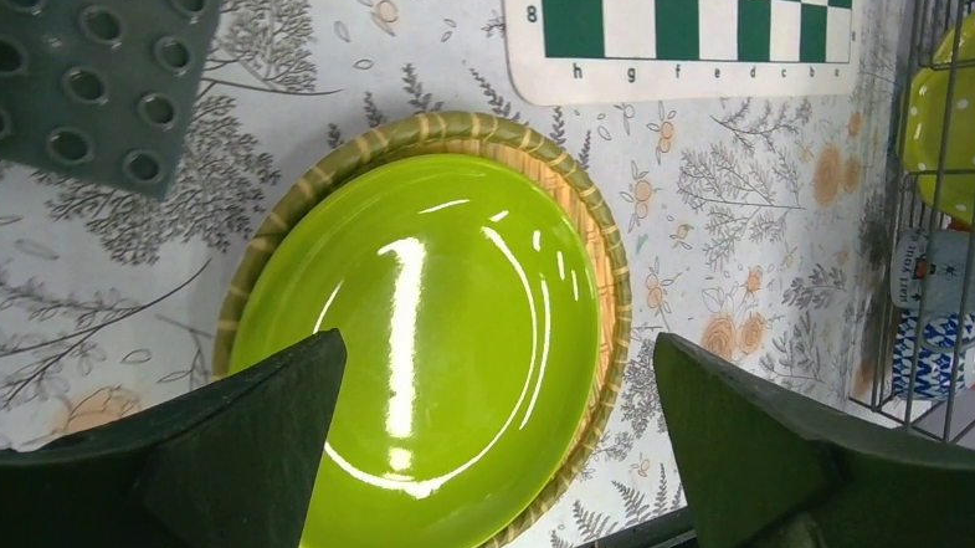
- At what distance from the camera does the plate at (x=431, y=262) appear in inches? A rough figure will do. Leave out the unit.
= 8
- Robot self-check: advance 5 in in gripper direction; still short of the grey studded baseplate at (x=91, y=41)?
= No.
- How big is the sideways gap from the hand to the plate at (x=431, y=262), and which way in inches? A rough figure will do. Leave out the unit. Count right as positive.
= -1
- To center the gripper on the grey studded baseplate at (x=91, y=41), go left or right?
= left
